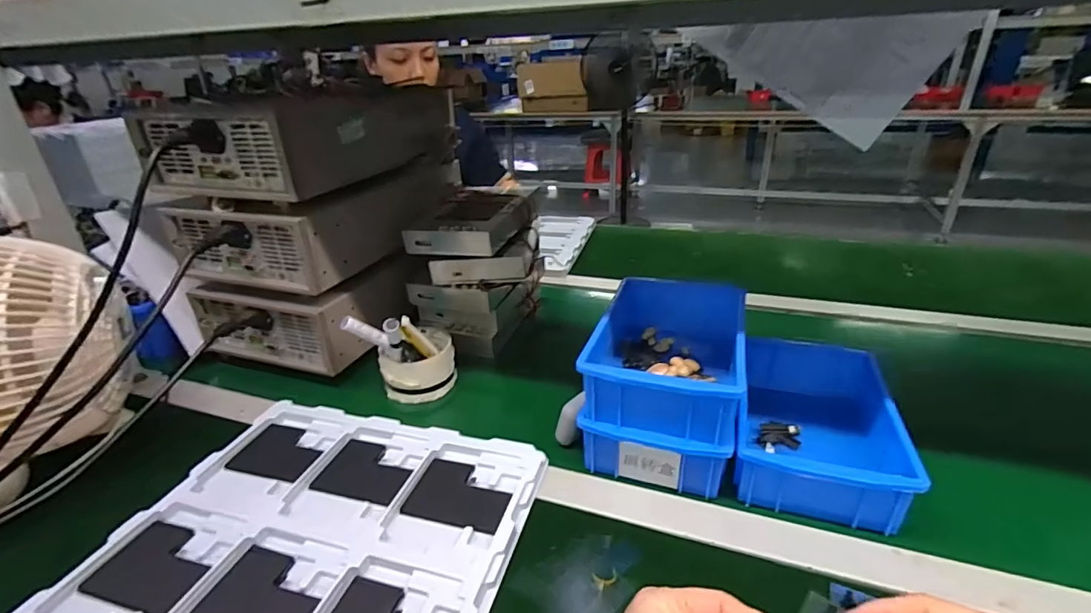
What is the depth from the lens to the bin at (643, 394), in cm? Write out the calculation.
Edges: (575, 362), (745, 362)
True size parallel to the image plane ≈ 16.7 cm
Apparent size = 745 - 575 = 170 px
Focal length ≈ 500 px
Depth = focal length * true size / apparent size = 500 * 16.7 / 170 = 49.1 cm
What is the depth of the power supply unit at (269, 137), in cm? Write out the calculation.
Edges: (140, 159), (450, 137)
True size parallel to the image plane ≈ 40.1 cm
Apparent size = sqrt((450 - 140)^2 + (159 - 137)^2) = 311 px
Depth = focal length * true size / apparent size = 500 * 40.1 / 311 = 64.5 cm
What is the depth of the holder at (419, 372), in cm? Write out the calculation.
Edges: (378, 365), (455, 365)
True size parallel to the image plane ≈ 9.3 cm
Apparent size = 455 - 378 = 77 px
Depth = focal length * true size / apparent size = 500 * 9.3 / 77 = 60.4 cm
